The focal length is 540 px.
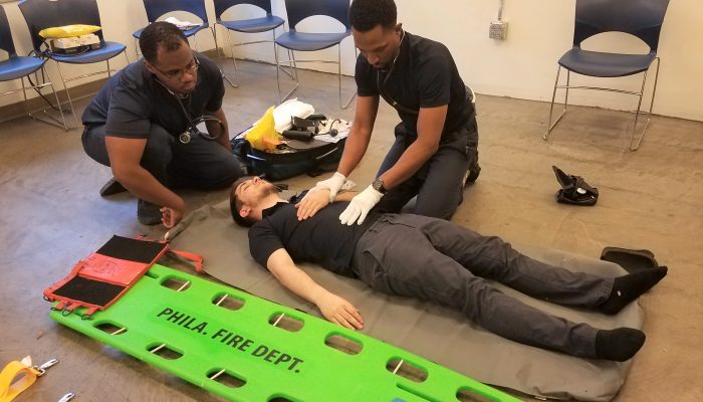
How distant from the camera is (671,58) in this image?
3330 mm

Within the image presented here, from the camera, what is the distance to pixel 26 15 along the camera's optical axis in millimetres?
3664

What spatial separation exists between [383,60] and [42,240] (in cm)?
178

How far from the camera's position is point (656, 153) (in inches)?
121

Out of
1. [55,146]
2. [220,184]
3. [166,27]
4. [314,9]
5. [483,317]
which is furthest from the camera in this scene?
[314,9]

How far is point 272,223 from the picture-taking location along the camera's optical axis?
6.73 feet

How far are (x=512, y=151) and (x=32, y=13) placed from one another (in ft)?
10.9

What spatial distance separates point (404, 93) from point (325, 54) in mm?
2561

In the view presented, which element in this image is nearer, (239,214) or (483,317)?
(483,317)

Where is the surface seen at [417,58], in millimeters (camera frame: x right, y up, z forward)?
(261, 565, 2141)

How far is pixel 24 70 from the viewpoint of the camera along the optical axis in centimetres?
344

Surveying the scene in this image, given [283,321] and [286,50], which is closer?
[283,321]

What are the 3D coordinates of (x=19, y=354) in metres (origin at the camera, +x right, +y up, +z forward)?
(-1.14, -0.53, 1.86)

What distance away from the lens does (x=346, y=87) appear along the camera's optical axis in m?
4.36

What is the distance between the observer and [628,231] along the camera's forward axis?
237cm

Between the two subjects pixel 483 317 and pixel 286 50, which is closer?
pixel 483 317

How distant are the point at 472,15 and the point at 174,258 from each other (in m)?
2.75

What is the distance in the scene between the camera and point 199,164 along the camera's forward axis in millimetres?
2742

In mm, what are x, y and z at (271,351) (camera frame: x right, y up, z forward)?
(-253, -476, 1707)

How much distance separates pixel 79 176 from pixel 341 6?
221 cm

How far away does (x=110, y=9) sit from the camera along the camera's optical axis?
4.36 metres

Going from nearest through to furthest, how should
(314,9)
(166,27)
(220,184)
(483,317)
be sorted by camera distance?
(483,317) < (166,27) < (220,184) < (314,9)

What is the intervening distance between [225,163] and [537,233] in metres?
1.57
